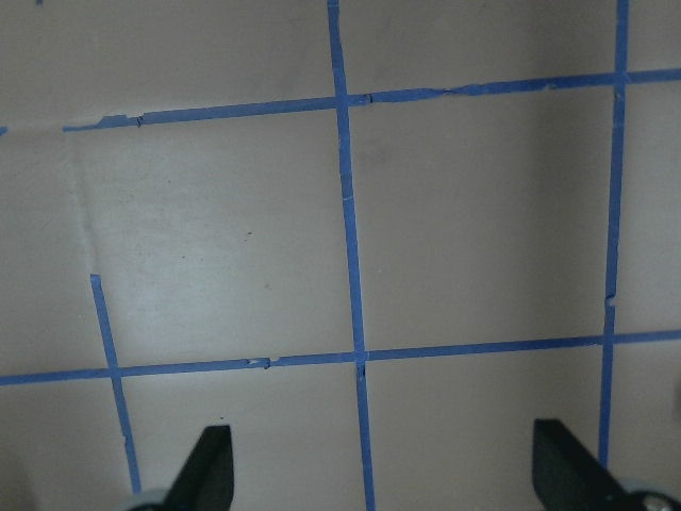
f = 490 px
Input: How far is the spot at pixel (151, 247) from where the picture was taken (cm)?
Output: Depth: 46.9 cm.
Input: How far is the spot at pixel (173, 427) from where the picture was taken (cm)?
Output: Depth: 51.5 cm.
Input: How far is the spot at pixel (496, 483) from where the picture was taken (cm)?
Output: Depth: 52.5 cm.
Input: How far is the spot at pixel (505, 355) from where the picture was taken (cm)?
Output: Depth: 48.8 cm.
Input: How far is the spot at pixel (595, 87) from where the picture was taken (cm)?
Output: Depth: 42.5 cm.
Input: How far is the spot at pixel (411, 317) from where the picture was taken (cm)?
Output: Depth: 48.1 cm.
